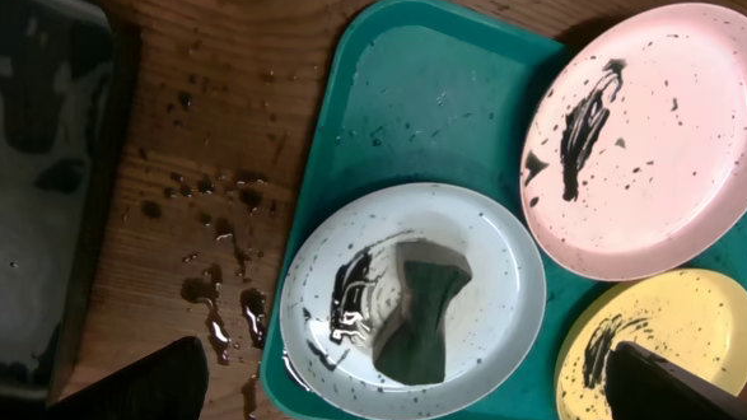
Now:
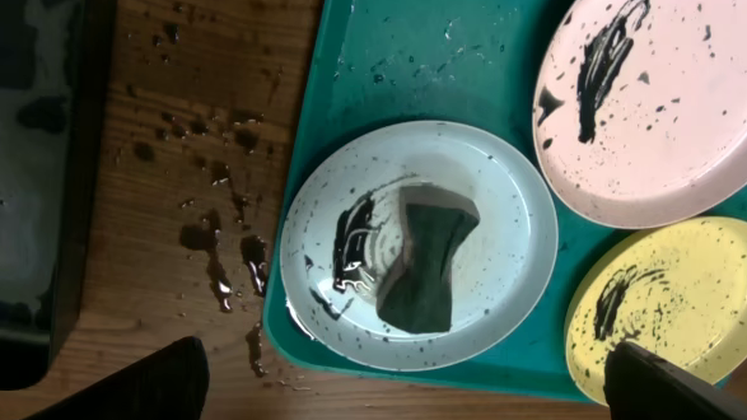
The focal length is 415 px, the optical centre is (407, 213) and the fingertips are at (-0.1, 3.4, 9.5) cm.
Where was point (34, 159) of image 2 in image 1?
[49, 220]
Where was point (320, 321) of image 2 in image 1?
[316, 372]
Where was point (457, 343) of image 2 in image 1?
[451, 392]
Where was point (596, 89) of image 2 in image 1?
[577, 153]
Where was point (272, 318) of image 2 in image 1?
[269, 370]
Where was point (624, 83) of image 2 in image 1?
[602, 147]
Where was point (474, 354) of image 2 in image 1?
[467, 404]
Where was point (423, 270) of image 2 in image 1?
[420, 323]
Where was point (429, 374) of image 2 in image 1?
out of view
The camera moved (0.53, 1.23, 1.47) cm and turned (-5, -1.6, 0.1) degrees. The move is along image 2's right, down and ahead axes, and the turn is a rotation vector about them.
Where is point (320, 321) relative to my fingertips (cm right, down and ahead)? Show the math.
Match in image 1: (316, 372)
Lens distortion: small
Without the rotation = (316, 372) rotated by (5, 1.6, -0.1) degrees = (331, 331)
Shift in x = 331 - 320 = 11 px
Pixels from centre = 331 - 407 = -76 px
Depth = (focal length * move right - pixels from centre * move ahead) / shift = (415 * 0.53 - (-76) * 1.47) / 11 = (219.95 - (-111.72)) / 11 = 331.67 / 11 = 30.2 cm
Right of the camera = (x - centre x) * depth / focal length = (320 - 407) * 30.2 / 415 = -6.3 cm
Down from the camera = (y - centre y) * depth / focal length = (321 - 213) * 30.2 / 415 = 7.9 cm
From the fingertips = (right, down, depth) - fingertips = (-6.3, 7.9, 30.2) - (-0.1, 3.4, 9.5) = (-6.2, 4.5, 20.7) cm
Between the fingers? no
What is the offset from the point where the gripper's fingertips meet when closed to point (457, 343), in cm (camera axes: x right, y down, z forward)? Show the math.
Match in image 1: (451, 392)
Lens distortion: small
Without the rotation = (451, 392) rotated by (5, 1.6, -0.1) degrees = (461, 351)
Shift in y = 351 - 343 = 8 px, too small to triangulate
Depth: about 32.2 cm
Right of the camera = (x - centre x) * depth / focal length = (457 - 407) * 32.2 / 415 = 3.9 cm
Down from the camera = (y - centre y) * depth / focal length = (343 - 213) * 32.2 / 415 = 10.1 cm
From the fingertips = (right, down, depth) - fingertips = (3.9, 10.1, 32.2) - (-0.1, 3.4, 9.5) = (4.0, 6.7, 22.7) cm
Between the fingers? no
